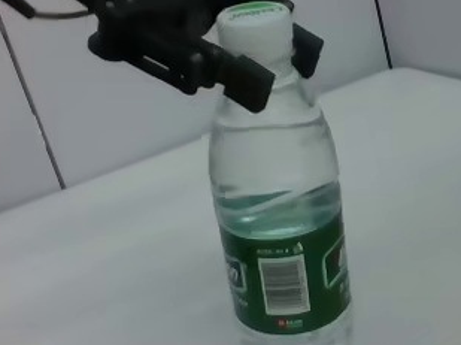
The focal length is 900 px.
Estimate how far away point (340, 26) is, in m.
1.044
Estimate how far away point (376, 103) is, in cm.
95.6
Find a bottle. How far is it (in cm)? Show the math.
Pixel: (275, 172)
Edges: (215, 204), (339, 191)
Apparent size = √((339 - 215)² + (204 - 191)²) = 125 px
Physical size ≈ 6.3 cm
Distance = focal length · physical size / apparent size = 900 · 6.3 / 125 = 45.4 cm
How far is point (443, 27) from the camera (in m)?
0.959
